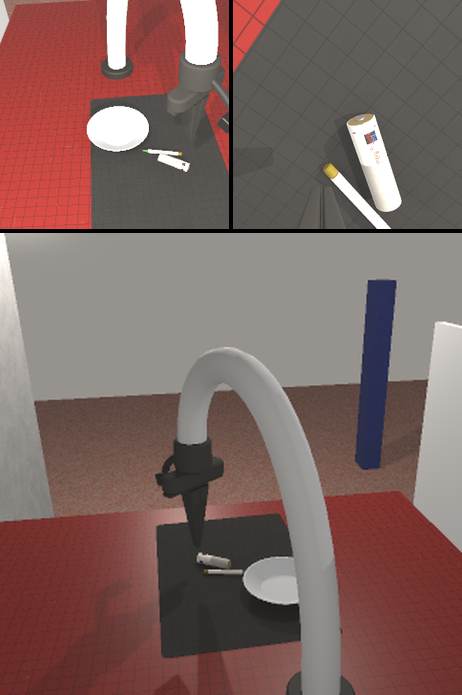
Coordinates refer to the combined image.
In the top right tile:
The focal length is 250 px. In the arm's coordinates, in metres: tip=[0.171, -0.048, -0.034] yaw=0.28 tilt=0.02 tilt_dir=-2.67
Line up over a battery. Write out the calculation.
Battery: pixel (374, 161)
Spot straight below the gripper: (323, 147)
Offset right in the picture ~ 0.032 m
Offset up in the picture ~ -0.002 m
Picture right, in the arm's axes = (cos(yaw), sin(yaw)) = (cos(0.28), sin(0.28)) = (0.961, 0.276)
Picture up, in the arm's axes = (-sin(yaw), cos(yaw)) = (-0.276, 0.961)
Move = offset right * picture right + offset up * picture up = 0.032 * (0.961, 0.276) + (-0.002) * (-0.276, 0.961) = (0.031, 0.007) m
Target = tip + move = (0.171, -0.048) + (0.031, 0.007) = (0.202, -0.041) m
Distance to move = sqrt(0.031**2 + 0.007**2) = 0.032 m
Lined up before moving (within 0.02 m)? 0.032 >= 0.02, so no
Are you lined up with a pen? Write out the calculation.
Pen: pixel (354, 196)
Spot straight below the gripper: (323, 147)
Offset right in the picture ~ 0.021 m
Offset up in the picture ~ -0.034 m
Picture right, in the arm's axes = (cos(yaw), sin(yaw)) = (cos(0.28), sin(0.28)) = (0.961, 0.276)
Picture up, in the arm's axes = (-sin(yaw), cos(yaw)) = (-0.276, 0.961)
Move = offset right * picture right + offset up * picture up = 0.021 * (0.961, 0.276) + (-0.034) * (-0.276, 0.961) = (0.030, -0.027) m
Target = tip + move = (0.171, -0.048) + (0.030, -0.027) = (0.201, -0.075) m
Distance to move = sqrt(0.030**2 + (-0.027)**2) = 0.040 m
Lined up (within 0.02 m)? 0.040 >= 0.02, so no
